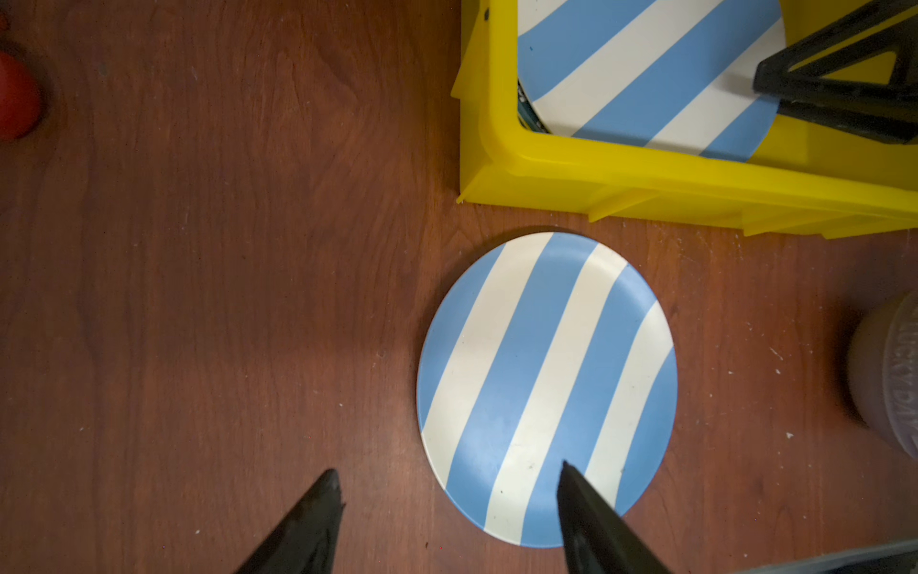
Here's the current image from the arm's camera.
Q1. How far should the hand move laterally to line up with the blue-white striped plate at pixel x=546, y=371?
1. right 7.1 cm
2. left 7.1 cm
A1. 1

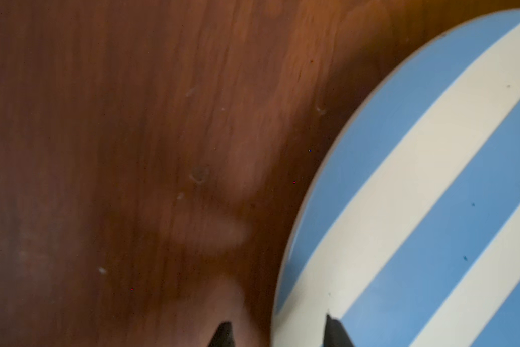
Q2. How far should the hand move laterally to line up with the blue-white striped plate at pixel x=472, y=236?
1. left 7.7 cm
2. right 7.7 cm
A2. 2

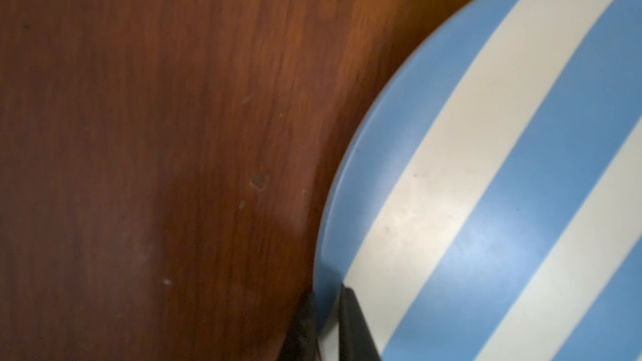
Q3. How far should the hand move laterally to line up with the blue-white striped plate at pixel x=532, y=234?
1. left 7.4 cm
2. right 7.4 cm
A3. 2

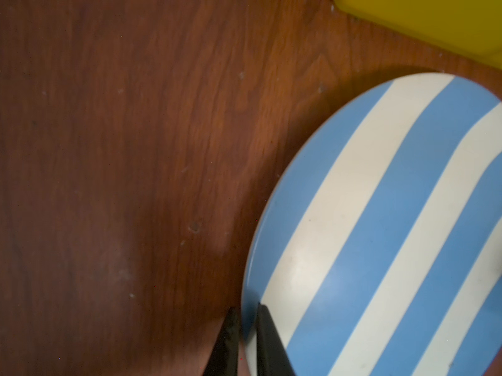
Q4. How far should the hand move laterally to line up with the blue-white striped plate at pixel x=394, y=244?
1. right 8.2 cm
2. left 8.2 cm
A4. 1

